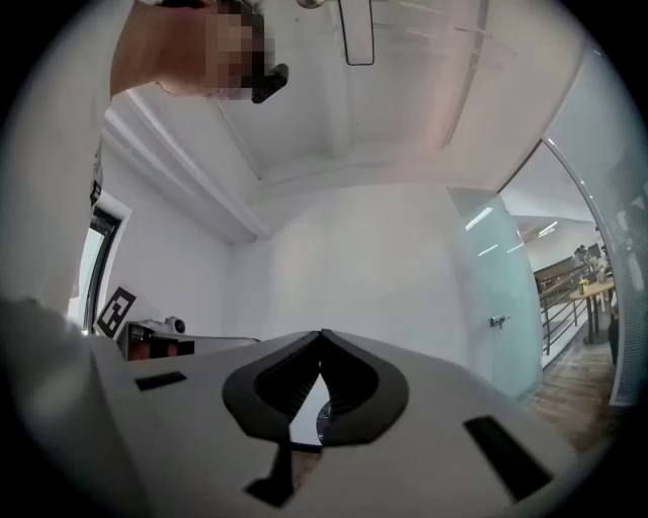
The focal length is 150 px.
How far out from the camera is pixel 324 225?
56.58 inches

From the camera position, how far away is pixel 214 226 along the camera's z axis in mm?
1273

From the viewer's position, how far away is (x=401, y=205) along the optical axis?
1357 millimetres

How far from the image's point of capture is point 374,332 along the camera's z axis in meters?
1.065

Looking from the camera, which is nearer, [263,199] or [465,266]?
[465,266]

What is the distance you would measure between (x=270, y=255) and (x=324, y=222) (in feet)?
2.017

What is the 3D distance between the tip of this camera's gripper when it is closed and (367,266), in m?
1.187

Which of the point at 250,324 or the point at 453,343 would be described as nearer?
the point at 453,343

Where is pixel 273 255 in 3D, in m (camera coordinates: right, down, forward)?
(-0.488, -0.021, 1.437)

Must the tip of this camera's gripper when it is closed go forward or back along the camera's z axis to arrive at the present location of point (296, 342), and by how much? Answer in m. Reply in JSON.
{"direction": "back", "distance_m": 0.020}

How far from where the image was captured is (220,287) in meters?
1.393

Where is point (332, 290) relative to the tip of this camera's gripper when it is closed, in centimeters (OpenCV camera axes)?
(7.5, 21.9, 112.1)

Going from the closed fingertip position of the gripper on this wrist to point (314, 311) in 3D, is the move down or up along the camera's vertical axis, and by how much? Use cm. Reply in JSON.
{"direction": "down", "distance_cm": 38.3}

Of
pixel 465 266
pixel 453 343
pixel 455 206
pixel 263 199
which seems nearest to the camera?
pixel 453 343

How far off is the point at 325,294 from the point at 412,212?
3.650 ft

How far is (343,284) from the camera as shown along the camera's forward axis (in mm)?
1226

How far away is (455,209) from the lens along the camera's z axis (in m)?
1.219

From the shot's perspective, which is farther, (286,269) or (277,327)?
(286,269)

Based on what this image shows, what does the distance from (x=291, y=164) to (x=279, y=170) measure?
18.8cm

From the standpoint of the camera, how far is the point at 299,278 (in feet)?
4.309

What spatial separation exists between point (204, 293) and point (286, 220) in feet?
3.577

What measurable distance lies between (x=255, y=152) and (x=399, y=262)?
2.331 metres

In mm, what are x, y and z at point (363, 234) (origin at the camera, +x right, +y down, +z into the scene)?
(355, -210, 1334)

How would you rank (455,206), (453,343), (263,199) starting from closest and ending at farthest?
(453,343) → (455,206) → (263,199)

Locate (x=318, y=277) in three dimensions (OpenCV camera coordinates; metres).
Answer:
(-0.050, 0.171, 1.285)

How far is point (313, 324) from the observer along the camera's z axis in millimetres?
1170

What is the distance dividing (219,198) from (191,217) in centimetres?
44.9
